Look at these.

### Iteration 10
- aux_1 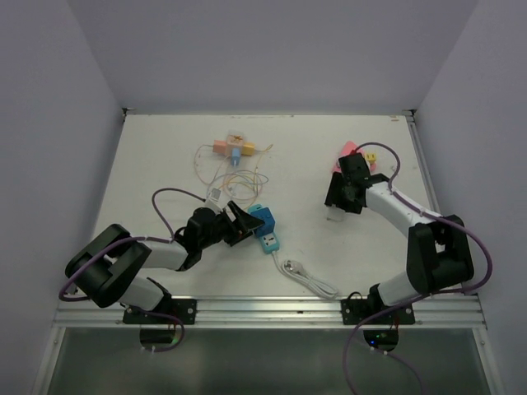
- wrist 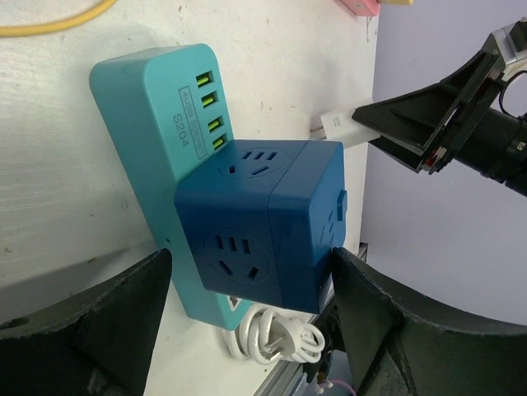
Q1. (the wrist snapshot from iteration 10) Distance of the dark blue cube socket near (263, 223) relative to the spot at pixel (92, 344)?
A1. 6.4 centimetres


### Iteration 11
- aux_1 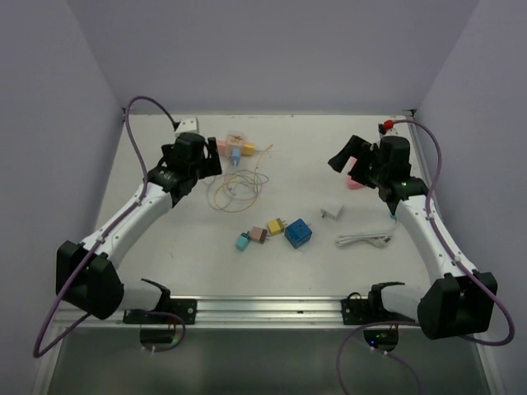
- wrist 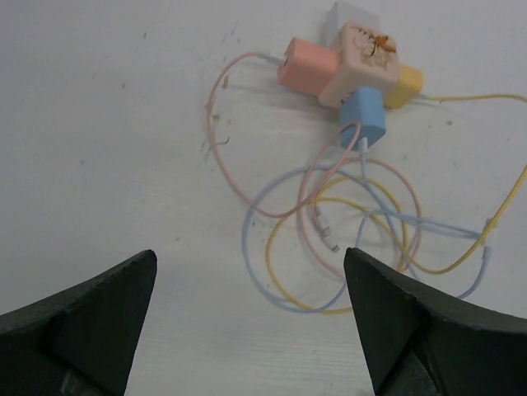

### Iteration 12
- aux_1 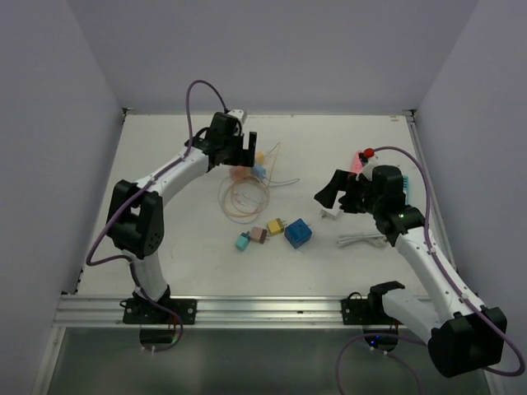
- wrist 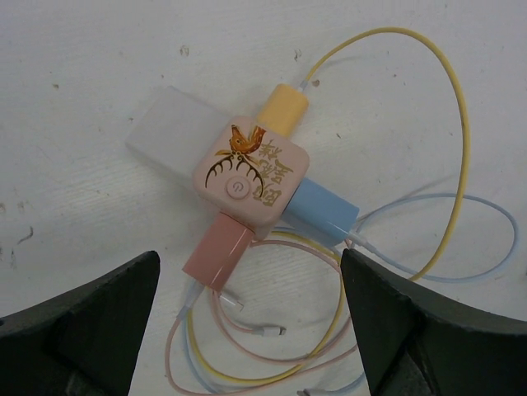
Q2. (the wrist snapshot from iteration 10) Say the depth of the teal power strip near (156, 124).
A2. 12.5 centimetres

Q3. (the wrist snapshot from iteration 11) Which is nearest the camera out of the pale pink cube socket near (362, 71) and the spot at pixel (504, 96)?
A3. The pale pink cube socket near (362, 71)

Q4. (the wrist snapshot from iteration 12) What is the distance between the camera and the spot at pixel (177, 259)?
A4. 25.7 centimetres

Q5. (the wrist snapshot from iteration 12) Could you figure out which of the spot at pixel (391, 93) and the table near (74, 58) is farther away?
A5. The spot at pixel (391, 93)

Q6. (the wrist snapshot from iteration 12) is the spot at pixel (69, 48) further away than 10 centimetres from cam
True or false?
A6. True

